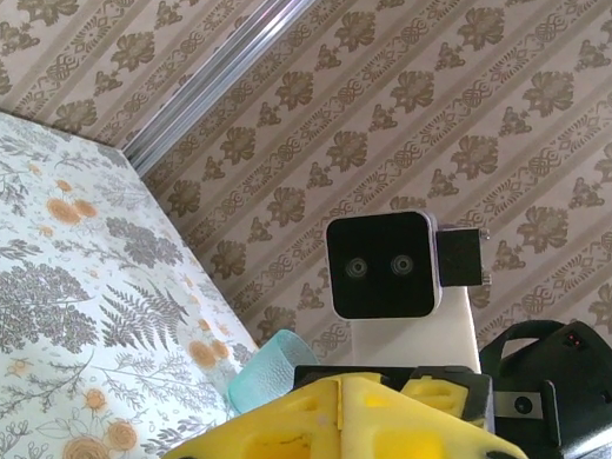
Could you check which is nearer to the camera, the surface at [207, 24] or the surface at [538, 406]?

surface at [538, 406]

The surface at [396, 311] is how far from the camera (cm)? A rough figure will do. Digits only.

18

How far apart are the surface at [366, 232] and the surface at [241, 118] in real space, point to point (cm)? A rough figure will do. Digits only.

66

How much more distant from the viewpoint is the surface at [241, 118] than the surface at [552, 214] (cm)? A rough figure will do. Digits only.

17

Find the depth of the surface at [135, 293]. Give it in cm. A rough figure will do. Digits only.

56

